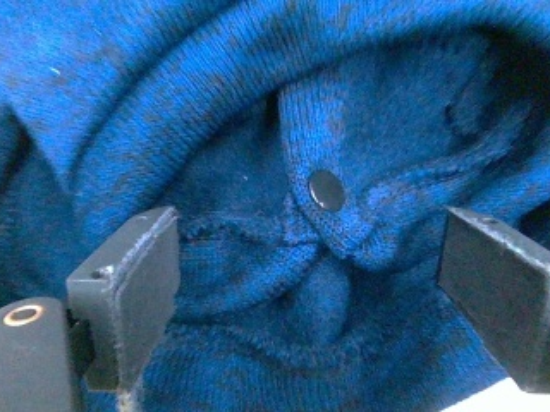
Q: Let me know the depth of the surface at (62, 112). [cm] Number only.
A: 10.6
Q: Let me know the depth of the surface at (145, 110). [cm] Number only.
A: 10.9
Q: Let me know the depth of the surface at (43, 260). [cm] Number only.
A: 10.4
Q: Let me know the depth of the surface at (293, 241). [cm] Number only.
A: 10.6
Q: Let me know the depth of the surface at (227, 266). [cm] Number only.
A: 10.7
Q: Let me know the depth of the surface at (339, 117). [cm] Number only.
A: 10.8
